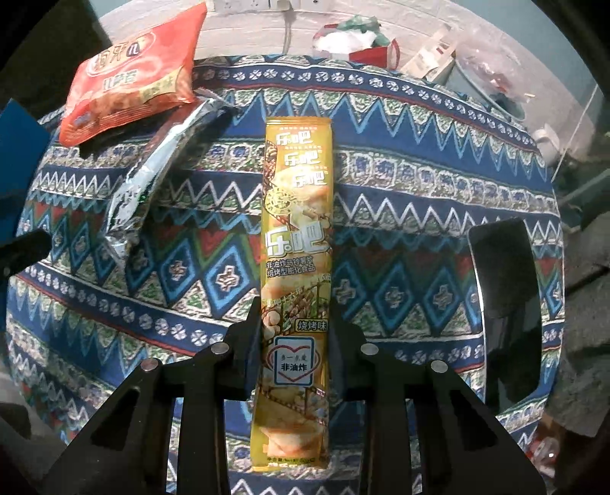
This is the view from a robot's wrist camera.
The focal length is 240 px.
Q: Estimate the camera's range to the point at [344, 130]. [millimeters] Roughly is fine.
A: 155 millimeters
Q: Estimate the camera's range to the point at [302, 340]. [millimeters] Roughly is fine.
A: 92 millimeters
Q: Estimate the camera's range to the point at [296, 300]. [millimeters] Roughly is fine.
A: 95 millimeters
